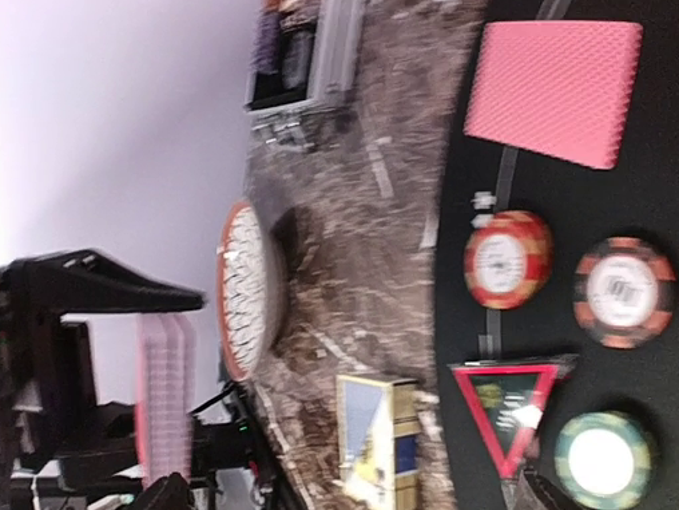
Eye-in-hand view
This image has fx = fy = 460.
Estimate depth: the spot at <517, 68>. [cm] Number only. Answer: 19.8
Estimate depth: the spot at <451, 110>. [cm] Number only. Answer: 24.7
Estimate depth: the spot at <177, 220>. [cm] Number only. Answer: 64.3
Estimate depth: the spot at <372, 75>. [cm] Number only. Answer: 32.8
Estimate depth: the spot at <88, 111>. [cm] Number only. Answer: 54.7
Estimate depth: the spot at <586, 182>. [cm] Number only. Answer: 16.8
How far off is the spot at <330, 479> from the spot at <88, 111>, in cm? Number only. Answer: 54.9
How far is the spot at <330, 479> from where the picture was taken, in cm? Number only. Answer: 36.8
